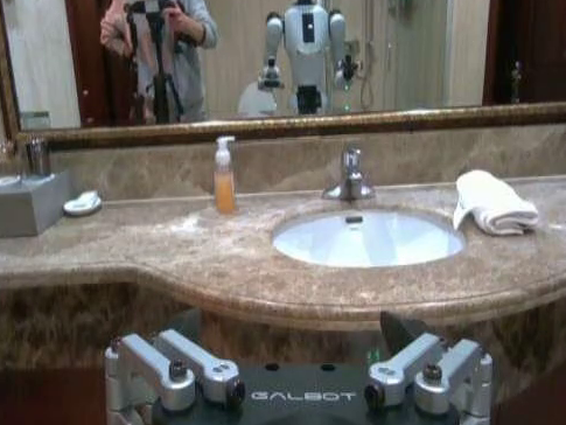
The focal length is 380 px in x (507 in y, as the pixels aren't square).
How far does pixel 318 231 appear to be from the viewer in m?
0.920

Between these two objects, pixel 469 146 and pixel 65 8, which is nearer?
pixel 469 146

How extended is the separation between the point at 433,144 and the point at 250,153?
21.30 inches

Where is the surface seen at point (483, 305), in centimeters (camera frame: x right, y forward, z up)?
(32.3, 62.3, -11.1)

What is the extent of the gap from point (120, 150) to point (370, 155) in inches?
28.90

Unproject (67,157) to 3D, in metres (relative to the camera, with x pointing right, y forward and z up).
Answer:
(-0.634, 1.089, 0.123)

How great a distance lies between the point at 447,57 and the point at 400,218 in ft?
6.336

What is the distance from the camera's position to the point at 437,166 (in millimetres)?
1145

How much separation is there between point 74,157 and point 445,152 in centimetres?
109.5

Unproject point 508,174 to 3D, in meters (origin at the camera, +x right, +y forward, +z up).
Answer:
(0.680, 1.162, 0.087)

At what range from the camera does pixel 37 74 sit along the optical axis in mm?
1418

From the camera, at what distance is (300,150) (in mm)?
1115

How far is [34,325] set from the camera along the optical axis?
2.860 ft

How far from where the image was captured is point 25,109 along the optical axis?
1.331m

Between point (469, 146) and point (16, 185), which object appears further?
point (469, 146)

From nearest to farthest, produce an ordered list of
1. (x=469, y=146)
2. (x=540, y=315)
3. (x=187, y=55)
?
(x=540, y=315) < (x=469, y=146) < (x=187, y=55)

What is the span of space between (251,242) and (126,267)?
0.862 feet

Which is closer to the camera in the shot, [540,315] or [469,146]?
[540,315]

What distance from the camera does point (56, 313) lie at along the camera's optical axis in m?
0.857

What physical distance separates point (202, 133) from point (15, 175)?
576mm

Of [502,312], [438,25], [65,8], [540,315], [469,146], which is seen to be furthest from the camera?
[438,25]

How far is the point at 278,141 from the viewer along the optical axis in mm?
1106

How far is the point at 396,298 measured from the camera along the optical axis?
0.635 meters
